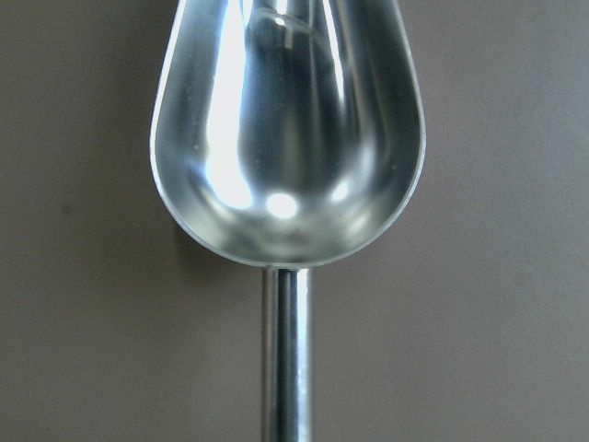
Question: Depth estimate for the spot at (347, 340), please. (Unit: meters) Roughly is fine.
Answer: 0.20 m

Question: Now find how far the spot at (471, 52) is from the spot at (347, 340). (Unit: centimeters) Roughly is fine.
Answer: 14 cm

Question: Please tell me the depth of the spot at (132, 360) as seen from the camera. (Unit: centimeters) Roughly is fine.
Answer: 20 cm

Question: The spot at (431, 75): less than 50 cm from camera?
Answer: yep

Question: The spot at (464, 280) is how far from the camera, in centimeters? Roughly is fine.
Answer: 20 cm

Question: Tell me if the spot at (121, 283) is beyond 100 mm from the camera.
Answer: yep

